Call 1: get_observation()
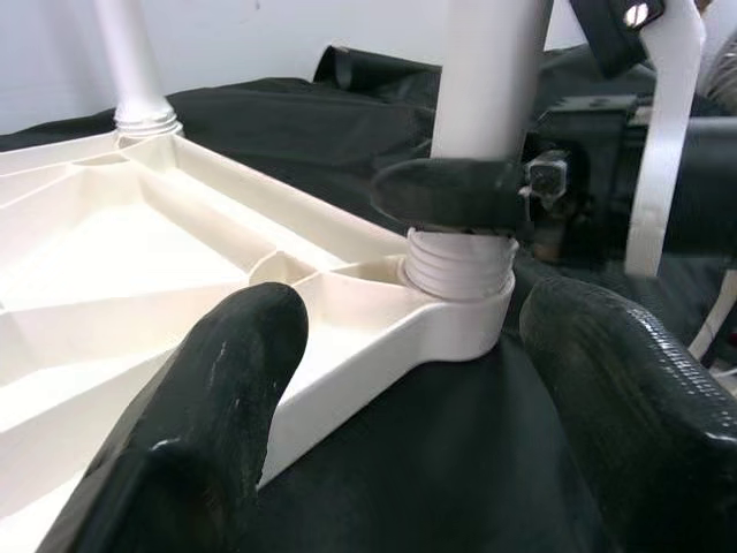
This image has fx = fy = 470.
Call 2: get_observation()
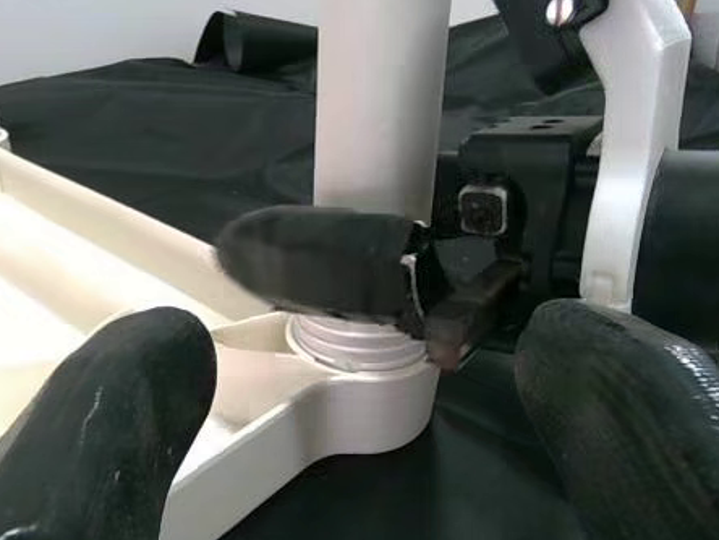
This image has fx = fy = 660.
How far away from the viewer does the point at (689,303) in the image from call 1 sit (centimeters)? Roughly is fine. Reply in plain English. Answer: It's roughly 26 centimetres from the lens.
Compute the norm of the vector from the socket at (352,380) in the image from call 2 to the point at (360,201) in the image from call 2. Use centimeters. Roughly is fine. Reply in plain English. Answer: Approximately 5 centimetres.
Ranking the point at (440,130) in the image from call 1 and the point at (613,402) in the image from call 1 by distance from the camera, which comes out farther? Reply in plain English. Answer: The farther one is the point at (440,130) in the image from call 1.
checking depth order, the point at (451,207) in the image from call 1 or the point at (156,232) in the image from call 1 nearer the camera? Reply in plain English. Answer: Looks like the point at (451,207) in the image from call 1.
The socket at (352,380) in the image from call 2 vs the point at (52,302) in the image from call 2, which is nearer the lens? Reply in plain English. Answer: The socket at (352,380) in the image from call 2 sits closer.
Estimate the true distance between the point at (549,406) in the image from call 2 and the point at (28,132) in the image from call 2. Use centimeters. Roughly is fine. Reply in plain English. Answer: Estimated: 46 centimetres.
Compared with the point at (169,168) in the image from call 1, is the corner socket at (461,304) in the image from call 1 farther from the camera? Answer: no
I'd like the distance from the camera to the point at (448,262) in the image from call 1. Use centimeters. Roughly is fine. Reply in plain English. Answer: Depth: 20 centimetres.
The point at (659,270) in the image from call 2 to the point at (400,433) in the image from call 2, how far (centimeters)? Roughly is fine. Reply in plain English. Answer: ~10 centimetres
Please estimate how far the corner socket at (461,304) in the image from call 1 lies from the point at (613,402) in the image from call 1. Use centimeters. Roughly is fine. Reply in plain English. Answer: 14 centimetres
